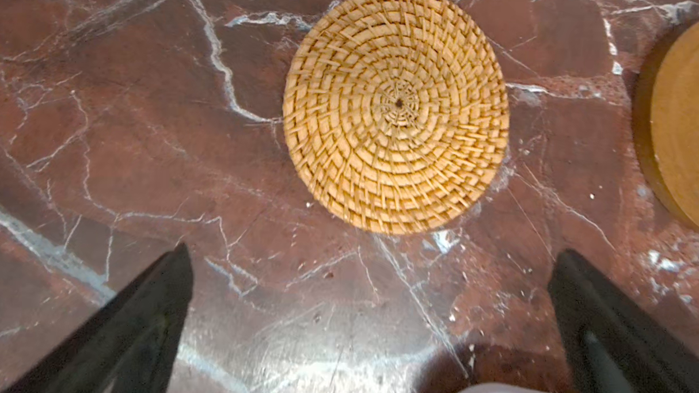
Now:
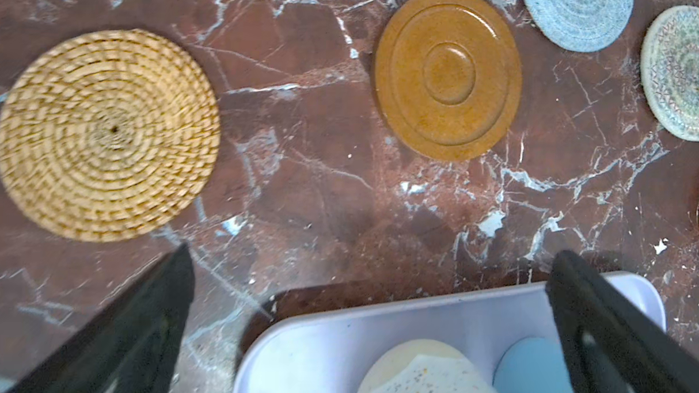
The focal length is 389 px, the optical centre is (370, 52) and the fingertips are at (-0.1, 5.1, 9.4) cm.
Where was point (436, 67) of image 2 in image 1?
out of view
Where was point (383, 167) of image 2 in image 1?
[630, 224]
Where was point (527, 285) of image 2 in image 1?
out of view
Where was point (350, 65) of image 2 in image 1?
[610, 81]
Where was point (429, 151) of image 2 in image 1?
out of view
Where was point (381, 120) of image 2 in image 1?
[638, 162]
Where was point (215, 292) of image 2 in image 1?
[410, 317]
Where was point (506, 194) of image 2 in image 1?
out of view
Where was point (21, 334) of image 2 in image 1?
[202, 291]
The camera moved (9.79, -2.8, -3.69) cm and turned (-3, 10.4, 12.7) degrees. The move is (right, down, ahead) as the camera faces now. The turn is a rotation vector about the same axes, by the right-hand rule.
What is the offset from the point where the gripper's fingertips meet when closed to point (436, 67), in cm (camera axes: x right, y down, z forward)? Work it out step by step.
In image 1: out of view, so can't triangulate
Estimated depth ≈ 26.5 cm
Right of the camera = (x - centre x) * depth / focal length = (436 - 370) * 26.5 / 389 = 4.5 cm
Down from the camera = (y - centre y) * depth / focal length = (67 - 52) * 26.5 / 389 = 1.0 cm
Offset = (right, down, depth) - fingertips = (4.5, 1.0, 26.5) - (-0.1, 5.1, 9.4) = (4.6, -4.1, 17.1) cm
Between the fingers? no
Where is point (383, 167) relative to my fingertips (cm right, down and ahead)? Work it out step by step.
In image 1: (630, 224)
Lens distortion: small
Corrected for the turn = (630, 224) rotated by (3, -10.4, -12.7) degrees = (560, 138)
Shift in x = 560 - 383 = 177 px
Pixels from centre = 560 - 370 = 190 px
Depth = (focal length * move right - pixels from centre * move ahead) / shift = (389 * 9.79 - 190 * (-3.69)) / 177 = (3808.31 - (-701.1)) / 177 = 4509.41 / 177 = 25.5 cm
Right of the camera ≈ 0.9 cm
Down from the camera ≈ 7.1 cm
Offset = (right, down, depth) - fingertips = (0.9, 7.1, 25.5) - (-0.1, 5.1, 9.4) = (1.0, 2.0, 16.1) cm
Between the fingers? no
